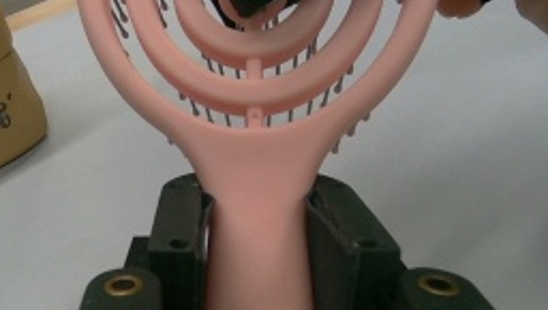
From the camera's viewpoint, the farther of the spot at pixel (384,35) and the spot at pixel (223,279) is the spot at pixel (384,35).
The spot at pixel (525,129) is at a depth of twenty-seven centimetres.
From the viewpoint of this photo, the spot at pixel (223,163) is eight centimetres away.
